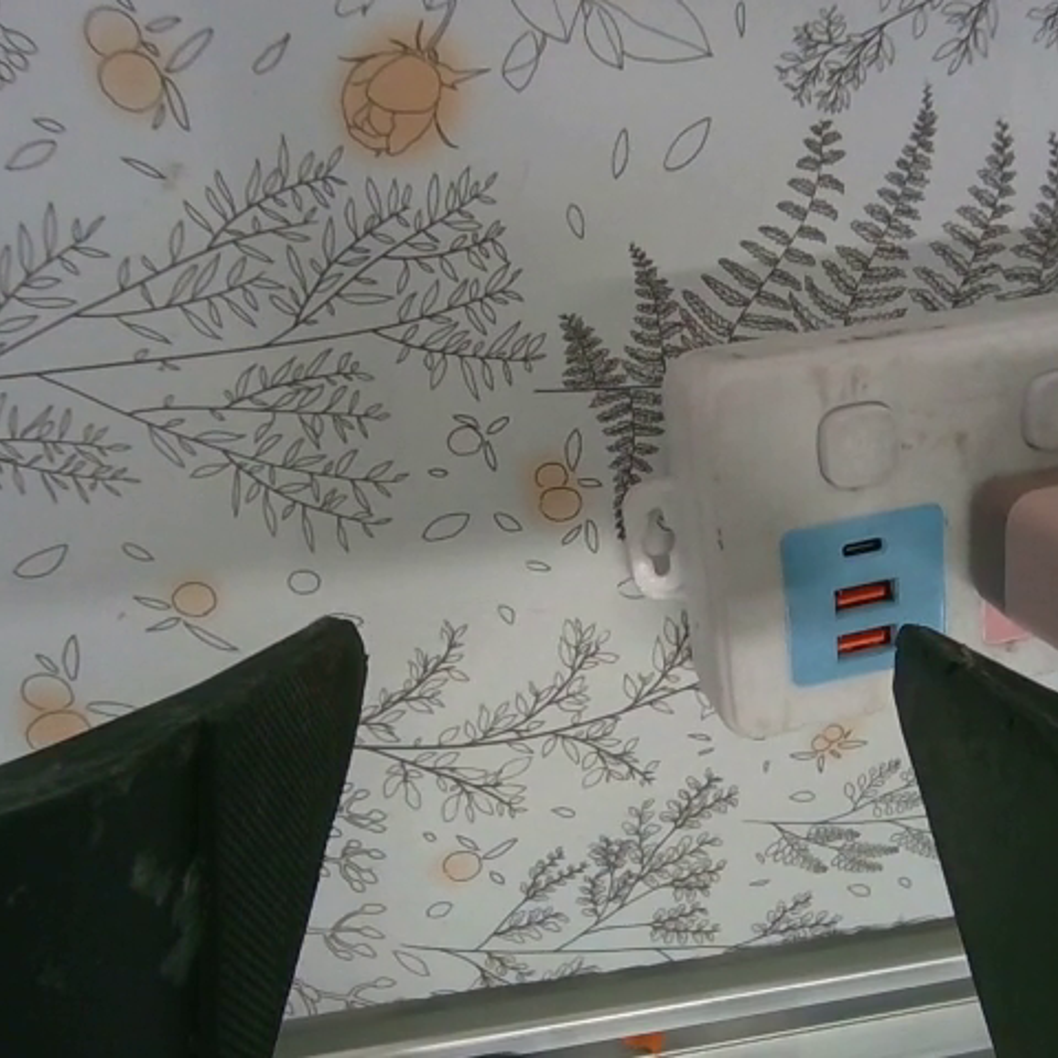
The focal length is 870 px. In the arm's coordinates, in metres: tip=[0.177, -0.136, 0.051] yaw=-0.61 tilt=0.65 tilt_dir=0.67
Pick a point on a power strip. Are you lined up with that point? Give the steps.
Power strip: at (957, 397)
Going straight down, the gripper lands at: (585, 566)
Gap right in the picture ≈ 0.067 m
Gap up in the picture ≈ 0.039 m
Picture right, in the arm's axes = (cos(yaw), sin(yaw)) = (cos(-0.61), sin(-0.61)) = (0.820, -0.573)
Picture up, in the arm's axes = (-sin(yaw), cos(yaw)) = (0.573, 0.820)
Move = gap right × picture right + gap up × picture up = 0.067 × (0.820, -0.573) + 0.039 × (0.573, 0.820) = (0.077, -0.006) m
Goal = tip + move = (0.177, -0.136) + (0.077, -0.006) = (0.254, -0.142) m
Length of the move = √(0.077² + (-0.006)²) = 0.077 m
Lined up (within 0.02 m)? 0.077 ≥ 0.02, so no
